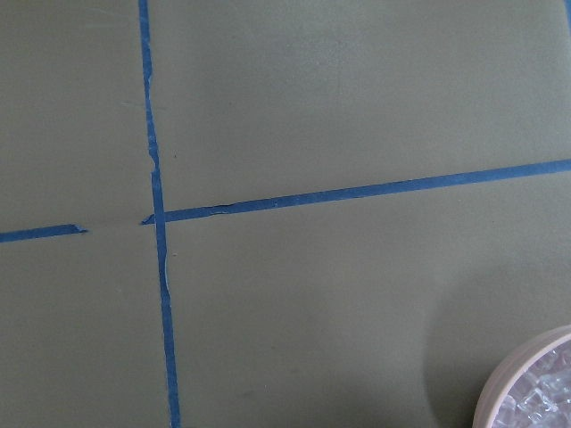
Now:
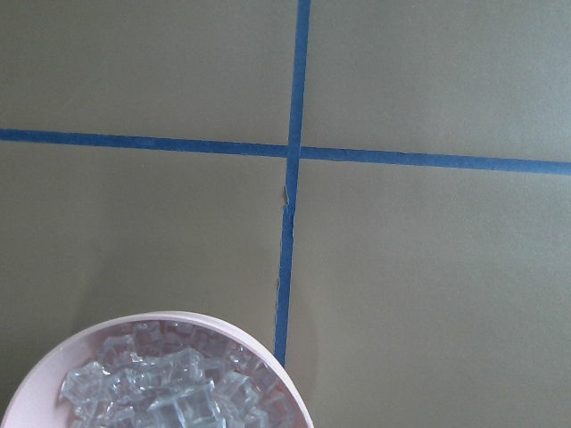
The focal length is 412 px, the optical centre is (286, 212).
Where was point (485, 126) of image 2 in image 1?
out of view
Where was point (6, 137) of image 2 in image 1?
[326, 198]
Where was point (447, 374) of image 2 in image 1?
out of view
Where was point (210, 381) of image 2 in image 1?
out of view
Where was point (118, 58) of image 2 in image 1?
[415, 110]
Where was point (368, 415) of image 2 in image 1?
out of view
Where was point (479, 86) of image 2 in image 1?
out of view
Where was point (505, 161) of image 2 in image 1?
out of view
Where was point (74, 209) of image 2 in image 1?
[402, 251]
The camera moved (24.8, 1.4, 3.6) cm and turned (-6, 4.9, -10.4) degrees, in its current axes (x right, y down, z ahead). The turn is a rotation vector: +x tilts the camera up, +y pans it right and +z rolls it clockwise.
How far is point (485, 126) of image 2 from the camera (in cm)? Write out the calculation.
In image 1: out of view, so can't triangulate
Depth by eye: about 34.4 cm
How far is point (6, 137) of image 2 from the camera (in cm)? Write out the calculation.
In image 1: (326, 198)
Lens distortion: small
Corrected for the turn = (326, 198) rotated by (6, -4.9, 10.4) degrees = (297, 159)
Parallax in x = 297 - 6 = 291 px
Pixels from centre = 297 - 286 = 11 px
Depth = (focal length * move right - pixels from centre * move ahead) / parallax = (412 * 24.8 - 11 * 3.6) / 291 = (10217.6 - 39.6) / 291 = 10178 / 291 = 35.0 cm
